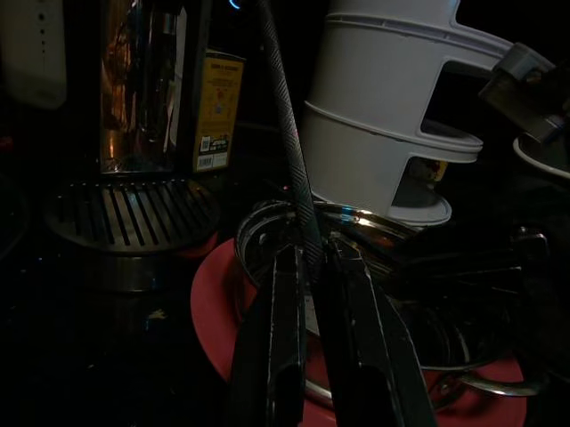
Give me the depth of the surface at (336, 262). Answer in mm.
approx. 89 millimeters
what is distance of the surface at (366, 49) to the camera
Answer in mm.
approx. 376 millimeters
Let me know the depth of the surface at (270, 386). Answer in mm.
approx. 62 millimeters
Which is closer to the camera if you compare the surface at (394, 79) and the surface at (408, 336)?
the surface at (408, 336)
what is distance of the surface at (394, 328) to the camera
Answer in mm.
approx. 73 millimeters
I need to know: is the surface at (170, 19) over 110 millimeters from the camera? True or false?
true
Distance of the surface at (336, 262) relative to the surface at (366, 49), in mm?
approx. 347 millimeters
